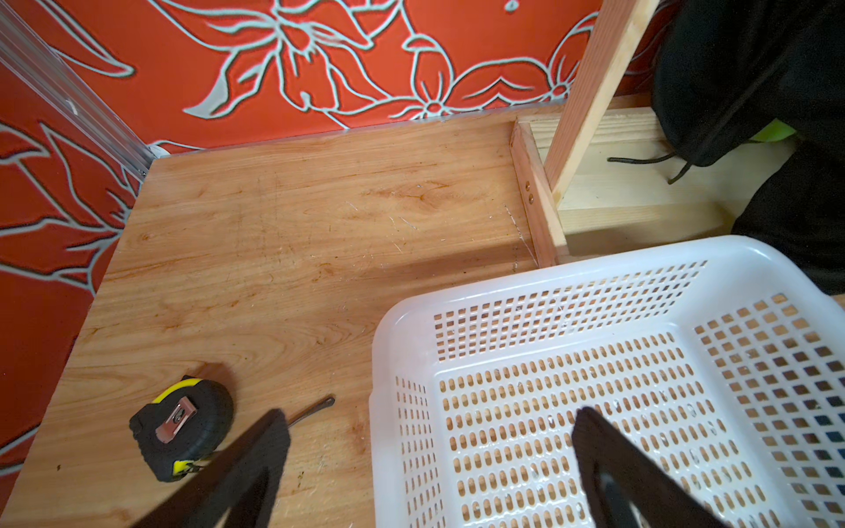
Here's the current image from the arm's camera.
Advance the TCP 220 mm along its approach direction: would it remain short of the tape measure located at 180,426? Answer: No.
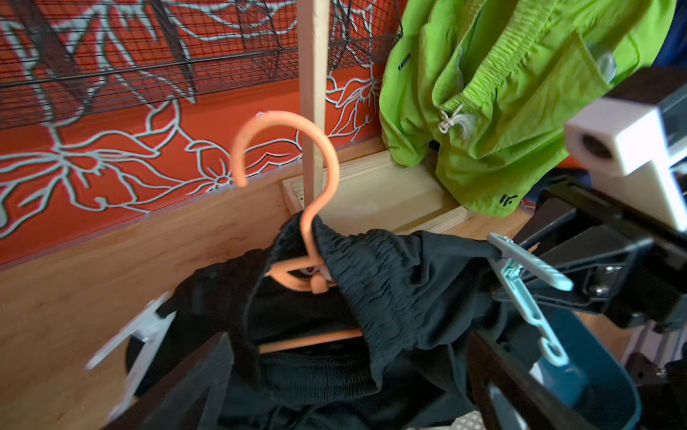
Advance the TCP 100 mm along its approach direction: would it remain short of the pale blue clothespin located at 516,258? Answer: No.
